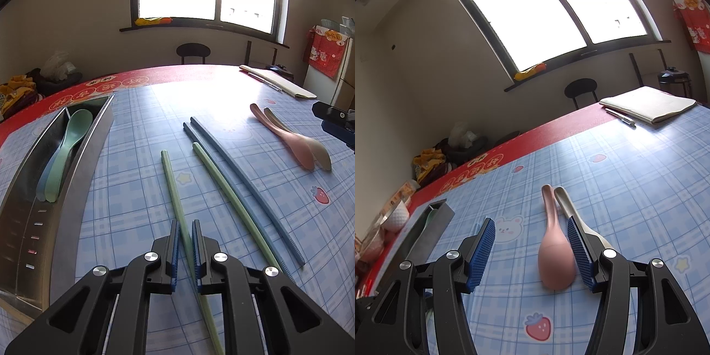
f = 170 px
How far does the camera sit from the tray at x=86, y=163? 146 mm
Depth reading at the green chopstick at x=176, y=198? 146 mm
How far off is the green chopstick at x=176, y=198 from the tray at x=86, y=163? 93 mm
